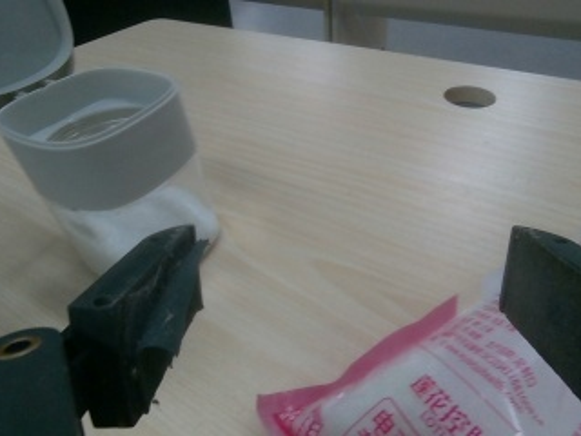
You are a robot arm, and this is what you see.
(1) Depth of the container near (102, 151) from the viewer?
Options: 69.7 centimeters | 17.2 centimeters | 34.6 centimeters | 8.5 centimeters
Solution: 17.2 centimeters
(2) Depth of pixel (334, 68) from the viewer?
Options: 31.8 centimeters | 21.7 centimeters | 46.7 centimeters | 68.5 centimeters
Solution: 46.7 centimeters
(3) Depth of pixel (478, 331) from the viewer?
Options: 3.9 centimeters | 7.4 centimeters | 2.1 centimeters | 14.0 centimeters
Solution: 14.0 centimeters
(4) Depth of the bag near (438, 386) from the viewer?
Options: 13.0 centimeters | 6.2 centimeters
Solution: 13.0 centimeters
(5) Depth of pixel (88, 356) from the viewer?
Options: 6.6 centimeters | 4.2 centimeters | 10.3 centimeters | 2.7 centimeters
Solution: 6.6 centimeters
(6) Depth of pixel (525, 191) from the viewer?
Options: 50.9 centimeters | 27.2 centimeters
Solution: 27.2 centimeters
